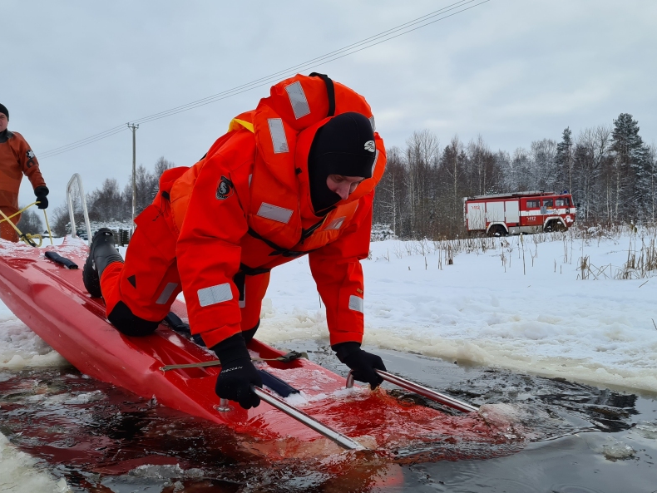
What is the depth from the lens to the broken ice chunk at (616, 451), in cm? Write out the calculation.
Opposite edges: (603, 454), (632, 448)
True size across the view ≈ 11.5 cm
Size in the image = √((632 - 603)² + (454 - 448)²) = 30 px
Focal length ≈ 530 px
Depth = focal length · true size / size in the image = 530 · 11.5 / 30 = 203.2 cm
